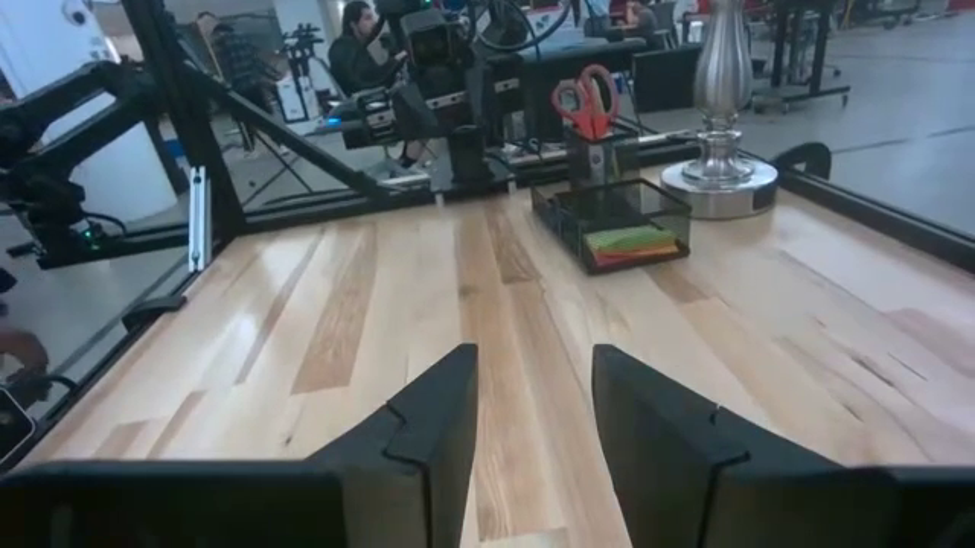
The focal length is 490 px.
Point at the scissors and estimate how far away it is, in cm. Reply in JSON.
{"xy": [594, 114], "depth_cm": 54.4}
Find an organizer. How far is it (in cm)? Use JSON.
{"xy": [617, 221], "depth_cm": 50.5}
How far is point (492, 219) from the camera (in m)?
0.640
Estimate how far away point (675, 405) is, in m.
0.074
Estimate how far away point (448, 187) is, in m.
0.716
